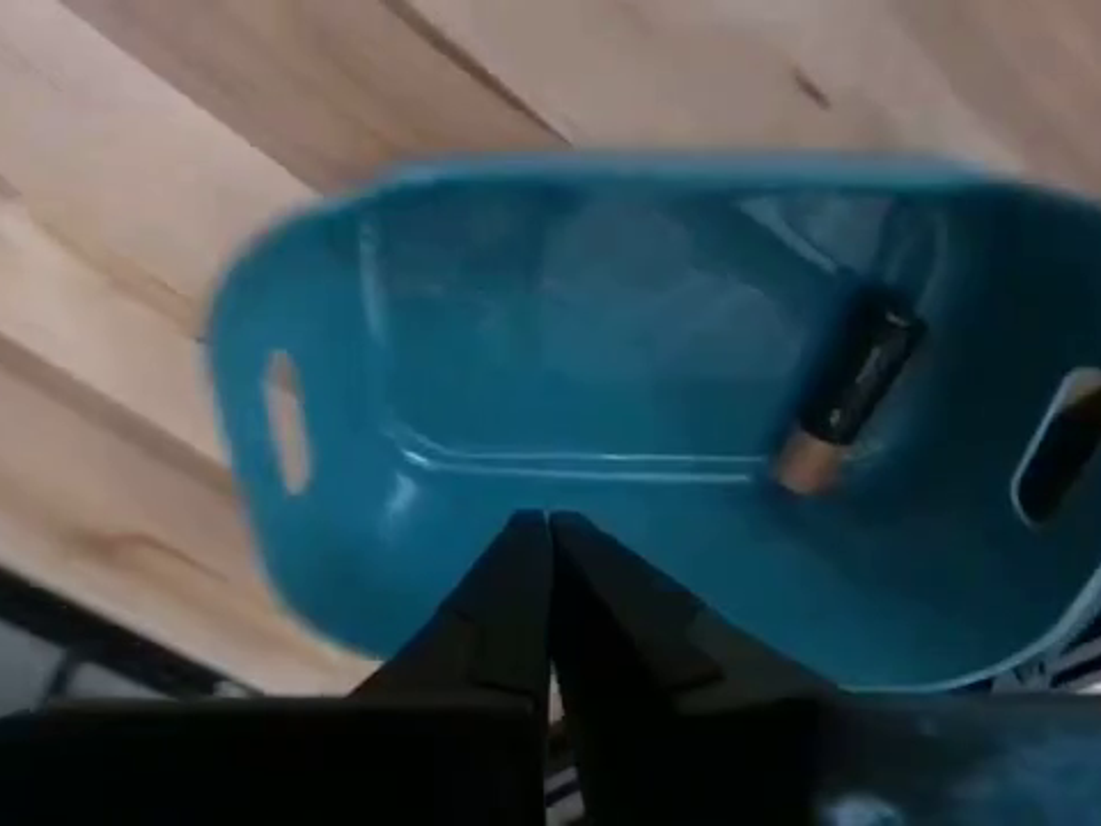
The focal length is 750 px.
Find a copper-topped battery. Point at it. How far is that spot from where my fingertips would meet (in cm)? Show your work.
Where the fingertips would meet: at (556, 543), depth ≈ 10.9 cm
Copper-topped battery: at (879, 333), depth ≈ 16.9 cm
Ahead = object depth - fingertip depth = 16.9 - 10.9 = 6.0 cm
Right of the fingertips ≈ 8.0 cm
Down from the fingertips ≈ -3.7 cm
Distance = sqrt(ahead^2 + right^2 + down^2) = sqrt(6.0^2 + 8.0^2 + (-3.7)^2) = 10.7 cm
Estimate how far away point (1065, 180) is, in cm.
15.3
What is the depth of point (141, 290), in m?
0.185
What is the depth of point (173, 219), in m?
0.173
